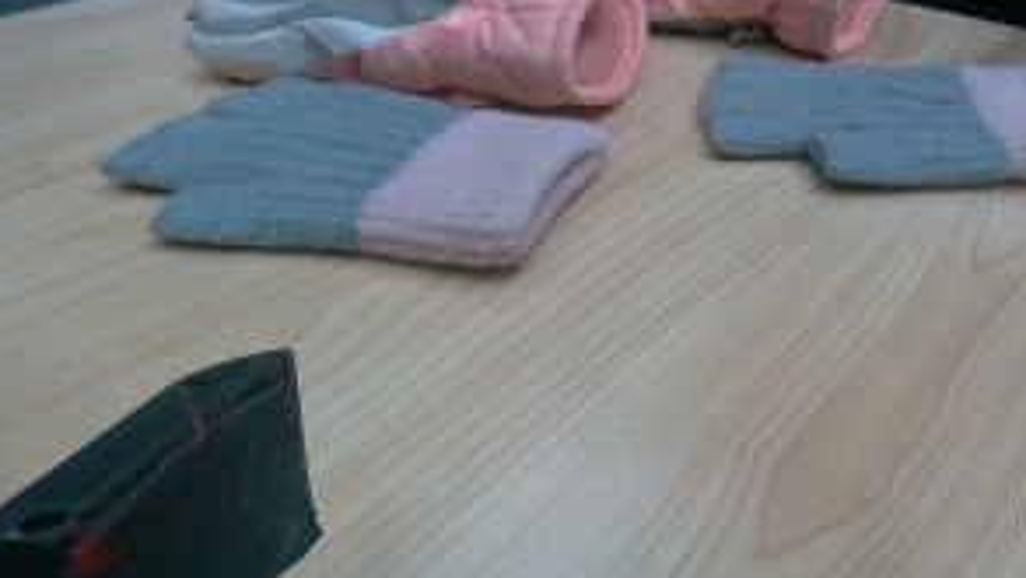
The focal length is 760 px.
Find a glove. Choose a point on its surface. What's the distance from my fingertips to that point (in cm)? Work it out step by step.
Where the fingertips would meet: pixel (667, 401), depth ≈ 11.2 cm
Glove: pixel (313, 166), depth ≈ 24.5 cm
Ahead = object depth - fingertip depth = 24.5 - 11.2 = 13.3 cm
Right of the fingertips ≈ -10.2 cm
Down from the fingertips ≈ -6.8 cm
Total distance = √(ahead² + right² + down²) = √(13.3² + (-10.2)² + (-6.8)²) = 18.1 cm
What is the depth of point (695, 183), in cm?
26.1
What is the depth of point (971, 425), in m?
0.174
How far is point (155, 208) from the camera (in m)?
0.246
